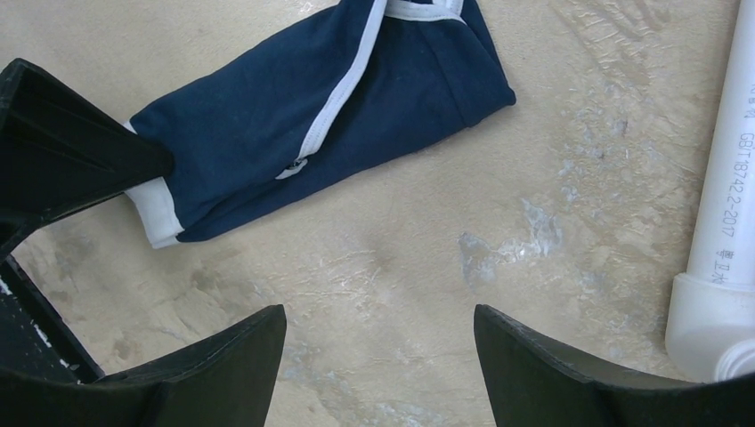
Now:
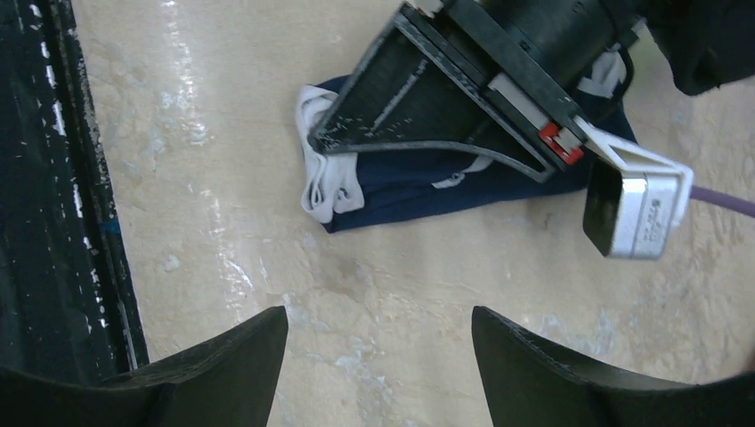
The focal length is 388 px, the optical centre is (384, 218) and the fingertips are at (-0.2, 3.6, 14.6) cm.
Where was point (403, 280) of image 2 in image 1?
[298, 276]
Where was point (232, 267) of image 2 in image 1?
[165, 332]
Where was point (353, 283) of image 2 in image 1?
[257, 299]
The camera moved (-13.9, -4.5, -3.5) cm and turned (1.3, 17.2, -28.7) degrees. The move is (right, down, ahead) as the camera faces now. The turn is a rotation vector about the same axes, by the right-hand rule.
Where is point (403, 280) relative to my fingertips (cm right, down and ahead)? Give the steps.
Same point in image 1: (298, 276)
Lens distortion: small
With the camera's turn undone = (298, 276) rotated by (-1.3, -17.2, 28.7) degrees = (144, 207)
Parallax in x = 144 - 403 = -259 px
Pixels from centre = 144 - 384 = -240 px
Depth = (focal length * move right - pixels from centre * move ahead) / parallax = (388 * (-13.9) - (-240) * (-3.5)) / (-259) = (-5393.2 - 840) / (-259) = -6233.2 / (-259) = 24.1 cm
Right of the camera = (x - centre x) * depth / focal length = (403 - 384) * 24.1 / 388 = 1.2 cm
Down from the camera = (y - centre y) * depth / focal length = (280 - 218) * 24.1 / 388 = 3.9 cm
From the fingertips = (right, down, depth) - fingertips = (1.2, 3.9, 24.1) - (-0.2, 3.6, 14.6) = (1.4, 0.3, 9.5) cm
Would the fingertips close on that exact spot? no
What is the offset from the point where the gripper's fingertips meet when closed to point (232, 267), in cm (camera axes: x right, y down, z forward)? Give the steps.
Same point in image 1: (165, 332)
Lens distortion: small
With the camera's turn undone = (165, 332) rotated by (-1.3, -17.2, 28.7) degrees = (-68, 187)
Parallax in x = -68 - 232 = -300 px
Pixels from centre = -68 - 384 = -452 px
Depth = (focal length * move right - pixels from centre * move ahead) / parallax = (388 * (-13.9) - (-452) * (-3.5)) / (-300) = (-5393.2 - 1582) / (-300) = -6975.2 / (-300) = 23.3 cm
Right of the camera = (x - centre x) * depth / focal length = (232 - 384) * 23.3 / 388 = -9.1 cm
Down from the camera = (y - centre y) * depth / focal length = (267 - 218) * 23.3 / 388 = 2.9 cm
From the fingertips = (right, down, depth) - fingertips = (-9.1, 2.9, 23.3) - (-0.2, 3.6, 14.6) = (-8.9, -0.7, 8.7) cm
Would the fingertips close on that exact spot? no
